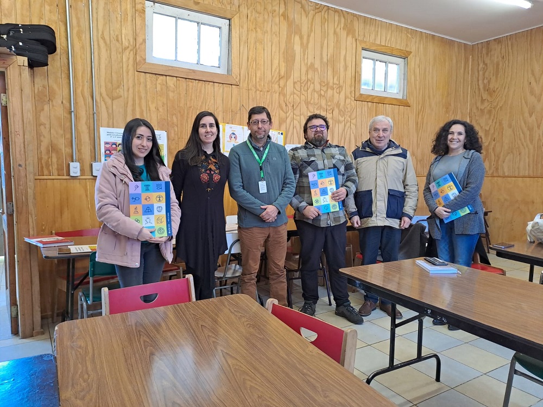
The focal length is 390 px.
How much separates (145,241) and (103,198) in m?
0.33

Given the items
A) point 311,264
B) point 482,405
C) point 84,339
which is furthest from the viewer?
point 311,264

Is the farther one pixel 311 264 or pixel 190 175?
pixel 311 264

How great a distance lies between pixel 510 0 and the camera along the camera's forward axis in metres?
4.53

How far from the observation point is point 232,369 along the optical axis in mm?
1053

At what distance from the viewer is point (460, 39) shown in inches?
239

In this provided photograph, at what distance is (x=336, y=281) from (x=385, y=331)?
20.9 inches

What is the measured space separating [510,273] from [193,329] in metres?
4.78

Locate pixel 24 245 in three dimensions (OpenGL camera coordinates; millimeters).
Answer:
(-1881, -320, -2951)

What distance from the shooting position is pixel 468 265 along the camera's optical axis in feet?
10.0

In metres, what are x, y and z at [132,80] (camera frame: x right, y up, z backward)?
(-1.30, 1.16, -3.64)

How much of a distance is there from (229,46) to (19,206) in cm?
255

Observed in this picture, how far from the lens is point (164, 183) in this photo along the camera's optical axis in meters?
2.29

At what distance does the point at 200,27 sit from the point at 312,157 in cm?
203

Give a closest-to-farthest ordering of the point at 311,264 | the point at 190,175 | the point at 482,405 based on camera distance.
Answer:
the point at 482,405
the point at 190,175
the point at 311,264

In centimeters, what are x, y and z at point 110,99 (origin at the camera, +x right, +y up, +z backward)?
(-147, 95, -354)

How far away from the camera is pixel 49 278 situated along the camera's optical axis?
3355 millimetres

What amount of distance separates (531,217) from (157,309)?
594 cm

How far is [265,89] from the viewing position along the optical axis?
4383 mm

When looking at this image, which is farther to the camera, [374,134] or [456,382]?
[374,134]

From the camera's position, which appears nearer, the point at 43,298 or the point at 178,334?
the point at 178,334

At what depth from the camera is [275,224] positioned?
296 cm

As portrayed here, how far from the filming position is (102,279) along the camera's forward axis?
10.2 feet
